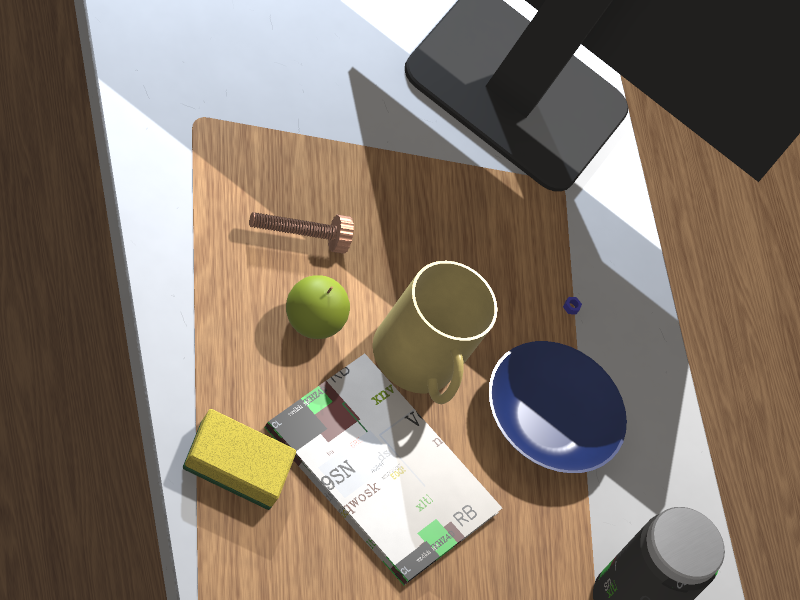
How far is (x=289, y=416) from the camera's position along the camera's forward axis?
11.661 feet

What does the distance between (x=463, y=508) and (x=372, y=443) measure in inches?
4.34

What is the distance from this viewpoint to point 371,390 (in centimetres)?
360.6

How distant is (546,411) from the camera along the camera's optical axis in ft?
12.076

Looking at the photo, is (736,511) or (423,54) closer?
(423,54)

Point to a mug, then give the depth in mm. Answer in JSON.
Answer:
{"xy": [435, 329], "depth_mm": 3549}

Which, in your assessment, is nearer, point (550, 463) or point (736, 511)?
point (550, 463)

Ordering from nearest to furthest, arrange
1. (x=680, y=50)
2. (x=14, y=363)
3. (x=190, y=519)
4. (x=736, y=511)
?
(x=190, y=519) < (x=680, y=50) < (x=14, y=363) < (x=736, y=511)

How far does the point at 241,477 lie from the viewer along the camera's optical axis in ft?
11.414

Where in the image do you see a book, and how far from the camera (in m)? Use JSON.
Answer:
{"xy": [383, 468], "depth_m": 3.564}

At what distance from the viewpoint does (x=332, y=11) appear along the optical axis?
12.628 feet

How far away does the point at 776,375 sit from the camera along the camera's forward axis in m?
4.694

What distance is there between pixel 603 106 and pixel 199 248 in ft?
1.729

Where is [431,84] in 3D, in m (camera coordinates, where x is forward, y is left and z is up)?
(3.834, -0.033, 0.228)

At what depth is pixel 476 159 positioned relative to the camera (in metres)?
3.819

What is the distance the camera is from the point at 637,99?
4846mm

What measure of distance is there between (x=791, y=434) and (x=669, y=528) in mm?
1187

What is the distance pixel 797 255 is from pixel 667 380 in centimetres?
108.5

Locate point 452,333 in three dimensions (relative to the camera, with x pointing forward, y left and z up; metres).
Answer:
(3.672, -0.053, -0.034)
